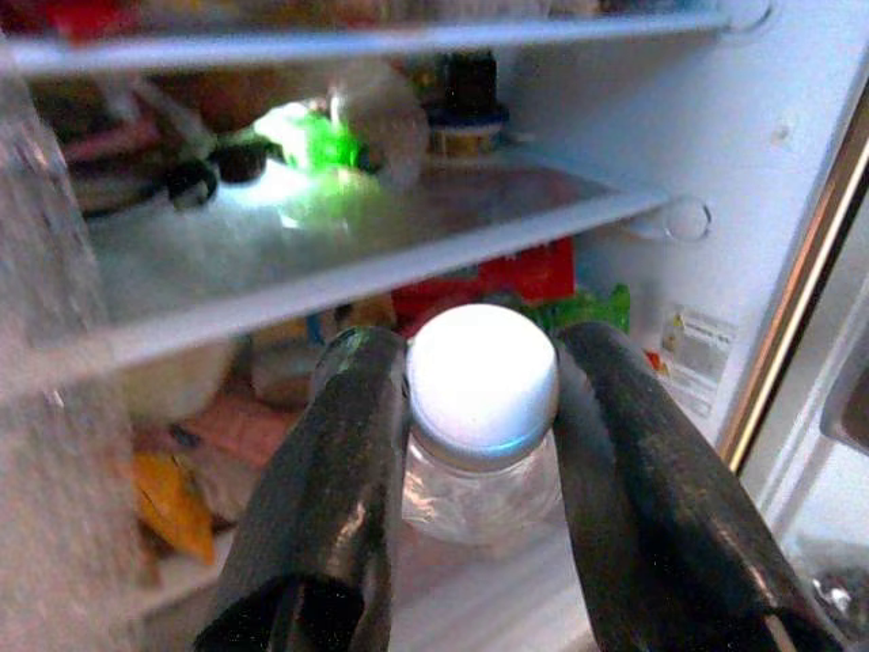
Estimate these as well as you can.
Q1. depth of the white cap at [481, 363]
Options: 3.6 inches | 5.4 inches
A1. 3.6 inches

Q2. How wide is the white cap at [481, 363] where the fingers would close on it?
Options: 0.5 inches | 0.9 inches | 1.9 inches
A2. 0.9 inches

